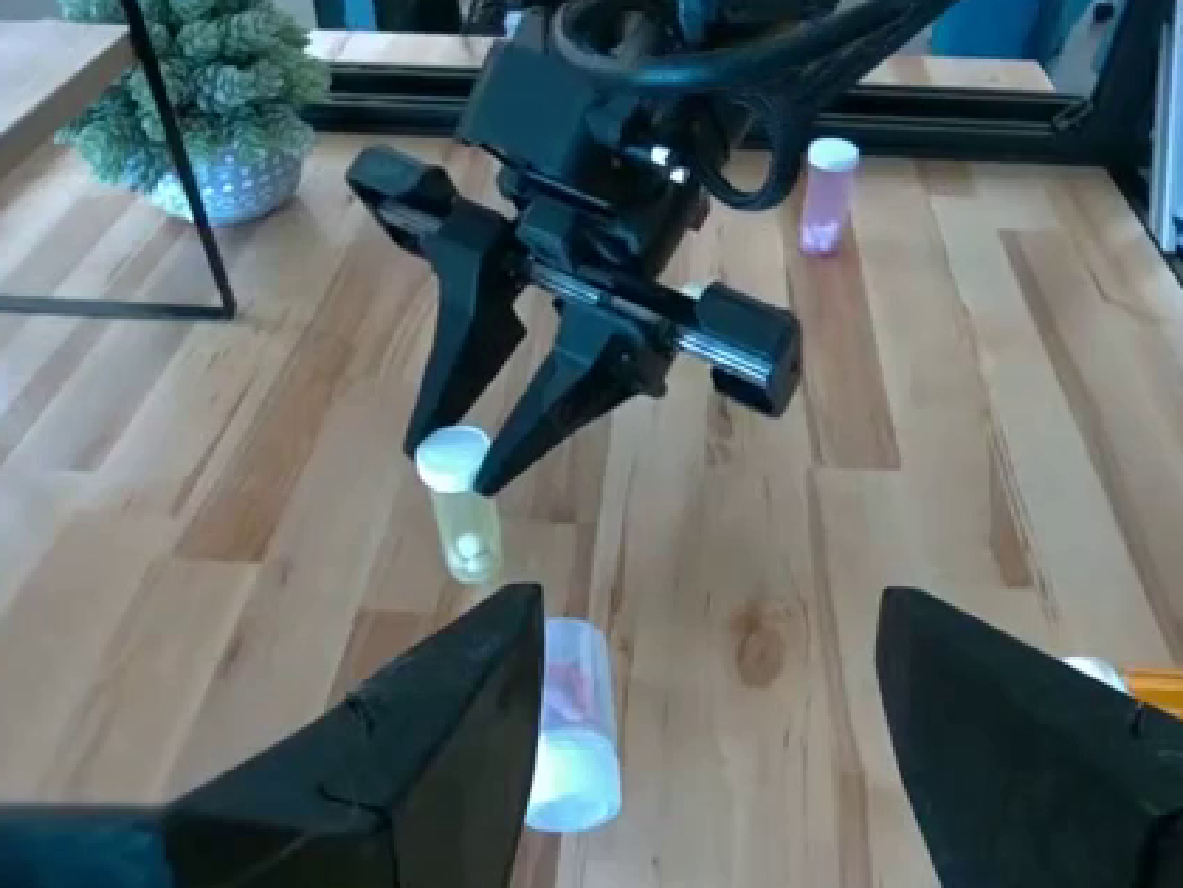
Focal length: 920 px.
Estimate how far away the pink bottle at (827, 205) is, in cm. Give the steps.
Real span ≈ 6.6 cm
Endpoints: (822, 255), (835, 138)
Span in pixels = sqrt((835 - 822)^2 + (255 - 138)^2) = 118 px
Depth = focal length * real span / span in pixels = 920 * 6.6 / 118 = 51.5 cm
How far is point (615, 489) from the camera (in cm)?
39.9
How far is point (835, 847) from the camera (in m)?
0.291
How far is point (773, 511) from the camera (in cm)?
39.2
